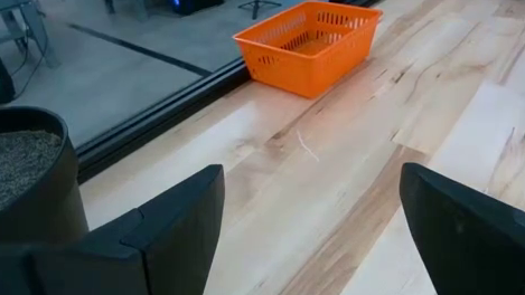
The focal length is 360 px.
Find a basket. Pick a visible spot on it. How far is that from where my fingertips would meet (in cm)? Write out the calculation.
Where the fingertips would meet: at (316, 182), depth ≈ 11.0 cm
Basket: at (308, 45), depth ≈ 49.4 cm
Ahead = object depth − fingertip depth = 49.4 − 11.0 = 38.4 cm
Right of the fingertips ≈ 2.5 cm
Down from the fingertips ≈ -11.9 cm
Straight-line distance = √(ahead² + right² + down²) = √(38.4² + 2.5² + (-11.9)²) = 40.3 cm
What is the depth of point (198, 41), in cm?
269.0
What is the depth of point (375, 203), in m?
0.264
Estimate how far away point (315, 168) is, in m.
0.300
